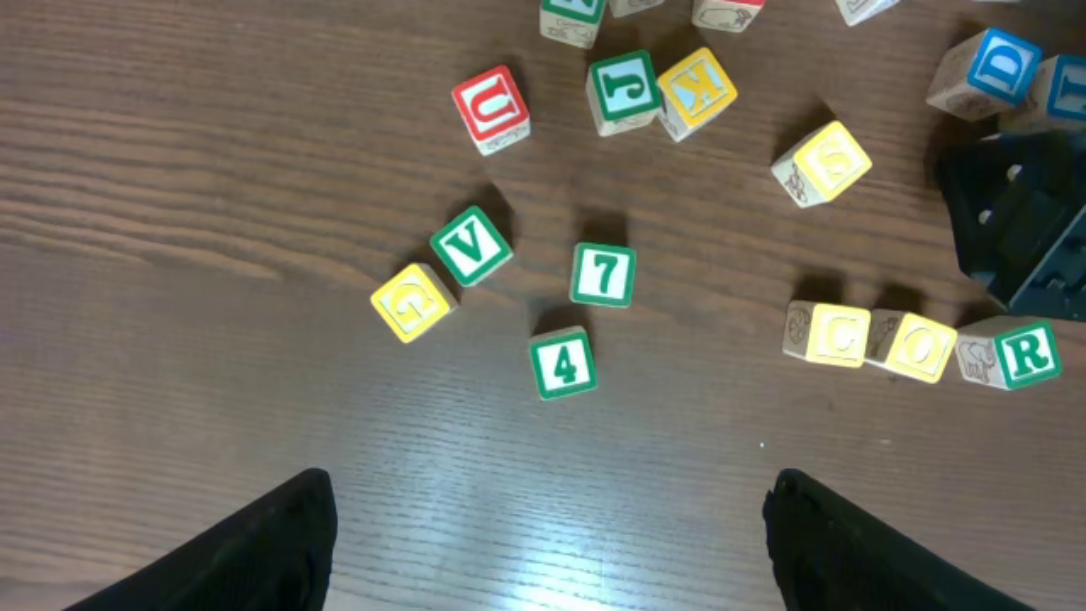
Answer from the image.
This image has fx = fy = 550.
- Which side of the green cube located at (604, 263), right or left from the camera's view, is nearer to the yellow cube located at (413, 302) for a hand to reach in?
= left
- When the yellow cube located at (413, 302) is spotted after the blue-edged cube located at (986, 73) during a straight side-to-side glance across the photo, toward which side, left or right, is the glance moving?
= left
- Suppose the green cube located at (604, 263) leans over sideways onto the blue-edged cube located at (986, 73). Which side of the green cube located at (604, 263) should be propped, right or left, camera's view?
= right
